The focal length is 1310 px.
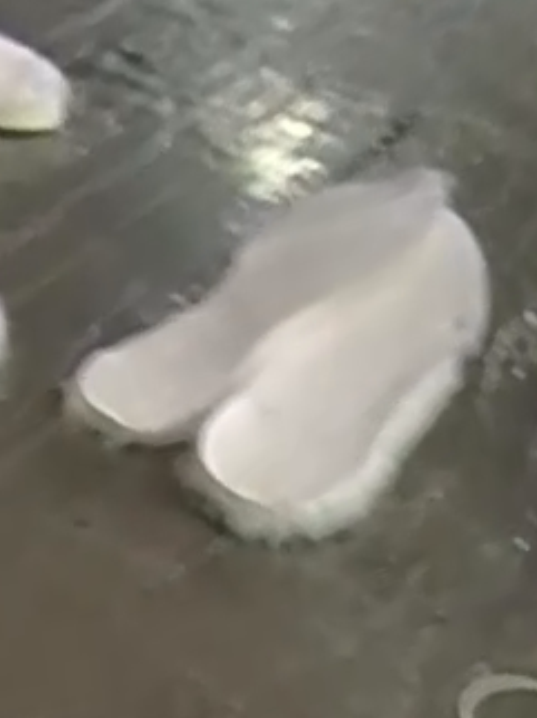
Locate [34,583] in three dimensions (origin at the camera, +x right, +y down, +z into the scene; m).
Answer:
(-0.089, 0.085, 0.494)

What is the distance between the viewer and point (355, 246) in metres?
0.673

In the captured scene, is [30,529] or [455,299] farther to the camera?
[455,299]

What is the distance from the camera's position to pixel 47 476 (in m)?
0.547

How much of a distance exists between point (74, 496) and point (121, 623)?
0.247ft

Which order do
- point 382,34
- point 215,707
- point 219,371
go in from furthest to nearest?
point 382,34
point 219,371
point 215,707

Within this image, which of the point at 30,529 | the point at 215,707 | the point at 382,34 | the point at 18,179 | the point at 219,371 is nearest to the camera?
the point at 215,707

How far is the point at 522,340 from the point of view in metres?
0.660

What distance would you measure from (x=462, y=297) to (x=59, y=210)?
0.780ft

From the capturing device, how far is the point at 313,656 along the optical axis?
1.555ft

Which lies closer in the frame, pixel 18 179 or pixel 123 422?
pixel 123 422

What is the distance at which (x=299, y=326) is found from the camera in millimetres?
616

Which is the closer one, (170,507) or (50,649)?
(50,649)

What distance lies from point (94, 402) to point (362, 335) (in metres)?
0.130

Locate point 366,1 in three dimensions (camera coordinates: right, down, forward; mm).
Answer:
(77, -279, 1077)

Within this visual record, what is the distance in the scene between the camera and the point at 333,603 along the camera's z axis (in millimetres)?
498

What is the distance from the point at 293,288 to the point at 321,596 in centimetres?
18.8

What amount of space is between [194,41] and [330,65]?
0.311 feet

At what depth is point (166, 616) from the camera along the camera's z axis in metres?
0.488

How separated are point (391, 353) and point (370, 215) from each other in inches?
4.75

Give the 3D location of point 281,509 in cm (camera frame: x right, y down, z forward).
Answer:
(0.5, 6.0, 52.0)

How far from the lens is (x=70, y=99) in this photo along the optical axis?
0.838 meters

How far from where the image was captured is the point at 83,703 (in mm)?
444
